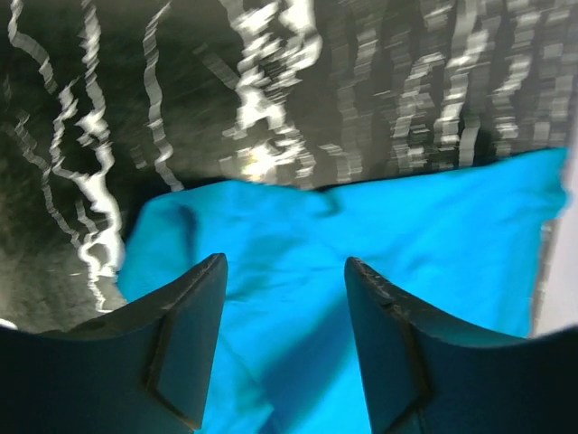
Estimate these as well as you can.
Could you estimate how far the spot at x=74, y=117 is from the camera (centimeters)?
It's 16.1 centimeters away.
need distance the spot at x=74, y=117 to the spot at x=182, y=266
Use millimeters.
Somewhere around 91 millimeters.
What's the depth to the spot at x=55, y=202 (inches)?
Its depth is about 6.5 inches.
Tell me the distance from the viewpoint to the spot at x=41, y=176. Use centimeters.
15.9 centimeters, roughly.
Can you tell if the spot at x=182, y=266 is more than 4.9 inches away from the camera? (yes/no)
Yes
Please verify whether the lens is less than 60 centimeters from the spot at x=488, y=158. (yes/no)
Yes
